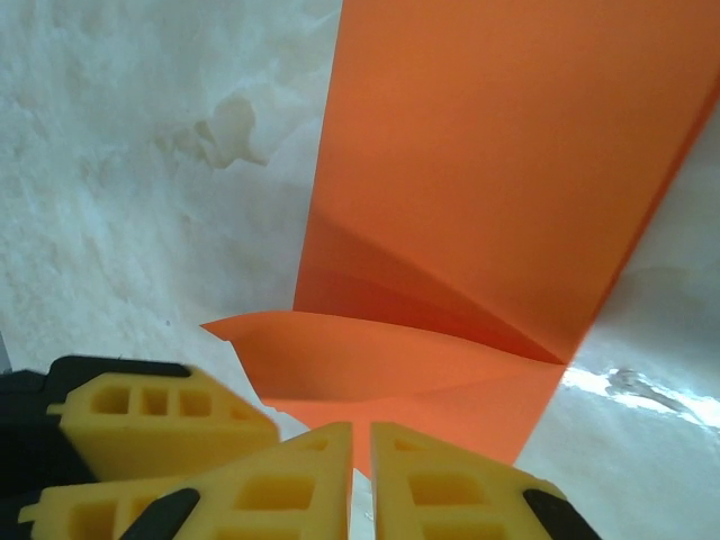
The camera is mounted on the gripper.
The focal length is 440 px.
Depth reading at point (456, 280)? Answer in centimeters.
12.8 centimeters
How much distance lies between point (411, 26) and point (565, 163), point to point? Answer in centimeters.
5.4 centimeters
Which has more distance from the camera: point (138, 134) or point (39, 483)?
Point (138, 134)
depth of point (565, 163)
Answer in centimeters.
10.2 centimeters
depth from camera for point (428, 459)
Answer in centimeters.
7.2 centimeters
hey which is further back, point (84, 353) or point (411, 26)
Point (84, 353)
